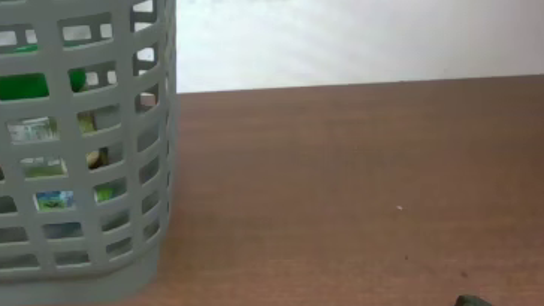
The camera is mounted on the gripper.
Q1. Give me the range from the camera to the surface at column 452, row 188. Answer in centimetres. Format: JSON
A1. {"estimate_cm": 43.4}

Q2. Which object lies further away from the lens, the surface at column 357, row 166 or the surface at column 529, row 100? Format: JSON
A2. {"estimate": "surface at column 529, row 100"}

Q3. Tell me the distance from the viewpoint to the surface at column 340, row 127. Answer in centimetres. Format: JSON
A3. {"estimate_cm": 52.9}

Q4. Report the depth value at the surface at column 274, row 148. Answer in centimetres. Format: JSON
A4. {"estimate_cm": 49.0}

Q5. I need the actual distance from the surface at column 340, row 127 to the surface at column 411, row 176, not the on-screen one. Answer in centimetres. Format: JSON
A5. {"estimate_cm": 10.6}

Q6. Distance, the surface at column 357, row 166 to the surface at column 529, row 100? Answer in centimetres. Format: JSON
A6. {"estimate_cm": 25.1}

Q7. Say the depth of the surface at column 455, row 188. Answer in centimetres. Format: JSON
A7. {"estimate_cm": 43.4}

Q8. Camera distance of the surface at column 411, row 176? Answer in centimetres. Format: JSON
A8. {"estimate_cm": 44.9}

